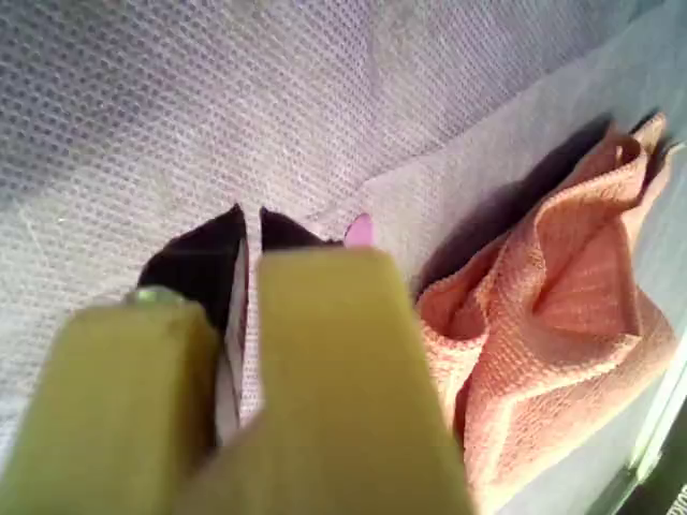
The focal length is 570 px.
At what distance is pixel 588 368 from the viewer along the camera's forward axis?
0.153 metres

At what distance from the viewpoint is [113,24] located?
0.078 meters

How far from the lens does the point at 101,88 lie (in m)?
0.082

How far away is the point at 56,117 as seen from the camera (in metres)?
0.080

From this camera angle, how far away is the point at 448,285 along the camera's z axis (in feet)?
0.548

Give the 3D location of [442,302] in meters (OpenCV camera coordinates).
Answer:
(0.036, 0.011, 0.165)

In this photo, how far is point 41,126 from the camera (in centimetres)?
7.9

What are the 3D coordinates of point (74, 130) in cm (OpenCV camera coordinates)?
(-3.6, -2.0, 8.2)

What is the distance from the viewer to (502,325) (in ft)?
0.516

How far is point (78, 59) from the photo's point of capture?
0.256 feet

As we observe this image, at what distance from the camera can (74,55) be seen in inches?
3.04

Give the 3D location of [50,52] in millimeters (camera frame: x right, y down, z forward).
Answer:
(-36, -29, 75)
